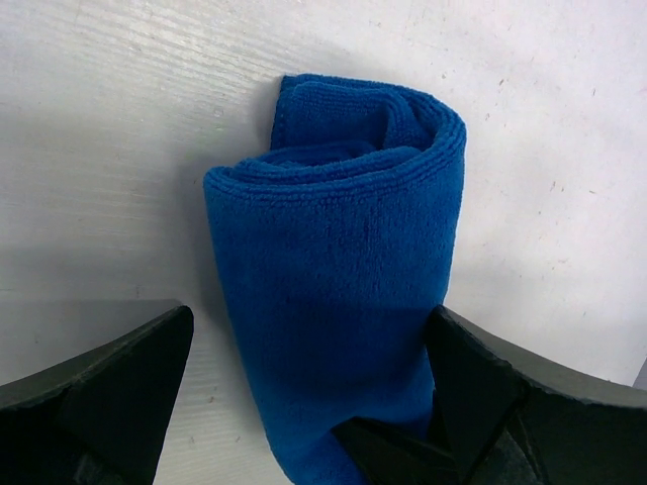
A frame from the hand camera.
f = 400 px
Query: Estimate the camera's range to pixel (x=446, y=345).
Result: Roughly 0.123 meters.
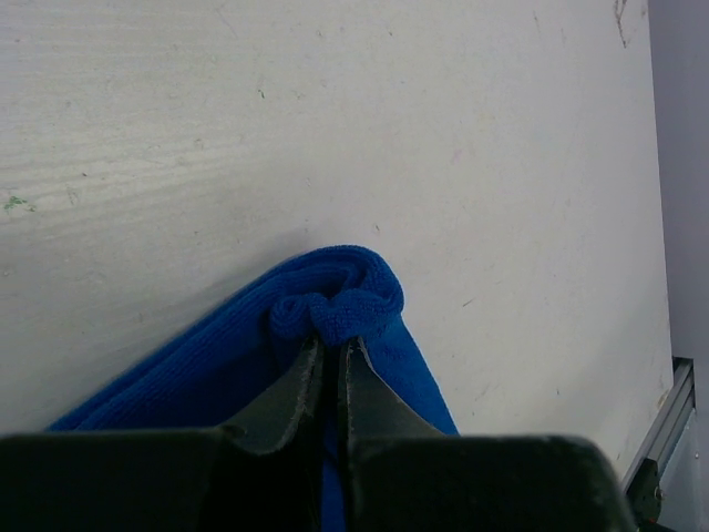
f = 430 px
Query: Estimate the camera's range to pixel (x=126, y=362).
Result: Roughly 0.131 meters.
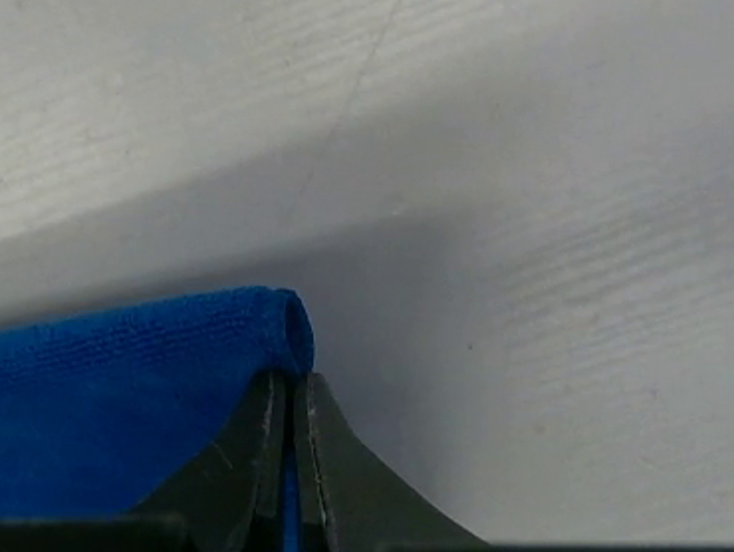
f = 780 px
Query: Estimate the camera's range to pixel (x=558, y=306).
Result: Roughly 0.189 meters.
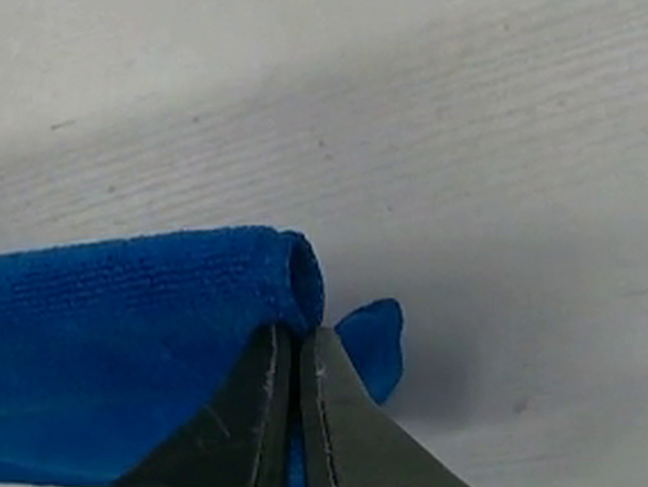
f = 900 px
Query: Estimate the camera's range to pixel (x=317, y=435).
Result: Roughly 0.097 meters.
